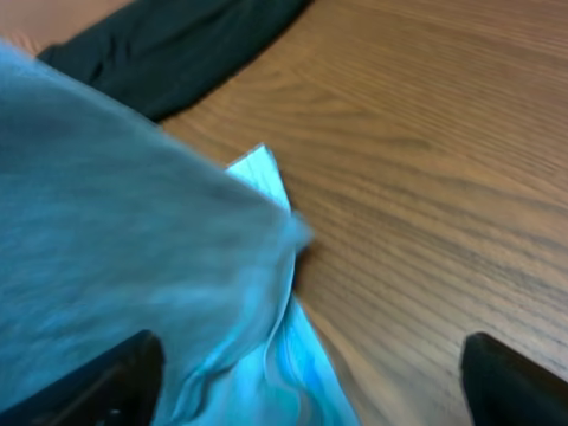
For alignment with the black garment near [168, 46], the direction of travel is left.
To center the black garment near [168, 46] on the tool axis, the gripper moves 139 millimeters to the left and 63 millimeters up.
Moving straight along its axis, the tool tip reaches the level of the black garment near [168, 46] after 326 millimeters.
